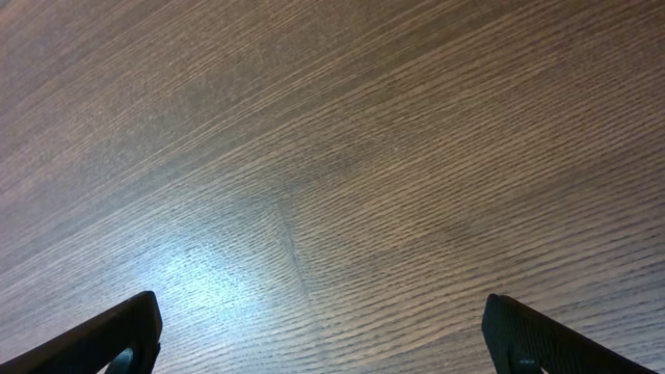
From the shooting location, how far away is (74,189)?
258mm

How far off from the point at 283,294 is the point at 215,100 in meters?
0.132

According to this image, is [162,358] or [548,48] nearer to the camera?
[548,48]

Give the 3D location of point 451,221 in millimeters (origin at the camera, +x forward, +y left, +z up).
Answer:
(171, -62, -18)

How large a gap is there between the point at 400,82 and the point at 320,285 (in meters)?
0.121

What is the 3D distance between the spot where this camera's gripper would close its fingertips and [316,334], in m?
0.106

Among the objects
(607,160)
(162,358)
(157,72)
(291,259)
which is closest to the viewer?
(607,160)

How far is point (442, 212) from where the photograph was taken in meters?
0.173

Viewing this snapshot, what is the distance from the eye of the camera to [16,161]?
0.282 m

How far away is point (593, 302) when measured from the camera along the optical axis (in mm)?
150

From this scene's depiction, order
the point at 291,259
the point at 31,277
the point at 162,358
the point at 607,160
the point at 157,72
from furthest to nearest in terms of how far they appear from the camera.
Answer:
the point at 31,277 → the point at 157,72 → the point at 162,358 → the point at 291,259 → the point at 607,160

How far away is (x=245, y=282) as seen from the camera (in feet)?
0.674

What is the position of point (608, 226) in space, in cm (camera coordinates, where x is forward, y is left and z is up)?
(15.1, -12.6, -1.9)

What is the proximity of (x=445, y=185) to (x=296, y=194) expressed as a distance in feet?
0.273

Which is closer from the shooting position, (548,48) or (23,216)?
(548,48)

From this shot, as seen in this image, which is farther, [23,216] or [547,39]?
[23,216]

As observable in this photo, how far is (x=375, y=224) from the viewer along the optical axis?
18.3 cm

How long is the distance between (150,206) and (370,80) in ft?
0.560

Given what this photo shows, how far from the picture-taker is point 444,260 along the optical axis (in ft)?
0.561

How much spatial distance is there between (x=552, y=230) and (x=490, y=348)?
9.2cm

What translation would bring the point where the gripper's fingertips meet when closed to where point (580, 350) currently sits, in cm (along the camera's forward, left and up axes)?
(-3.2, -4.7, 0.4)

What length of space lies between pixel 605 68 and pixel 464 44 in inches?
2.52

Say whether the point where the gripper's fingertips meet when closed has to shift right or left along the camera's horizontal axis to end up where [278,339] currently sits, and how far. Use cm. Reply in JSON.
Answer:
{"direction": "left", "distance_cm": 2.9}

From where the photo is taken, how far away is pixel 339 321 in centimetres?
18.5

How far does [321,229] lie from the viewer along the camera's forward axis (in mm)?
193

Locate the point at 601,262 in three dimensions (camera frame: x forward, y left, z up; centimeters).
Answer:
(15.0, -12.3, -3.4)

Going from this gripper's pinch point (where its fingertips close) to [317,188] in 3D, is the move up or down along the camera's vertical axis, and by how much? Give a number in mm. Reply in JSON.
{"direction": "up", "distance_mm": 33}
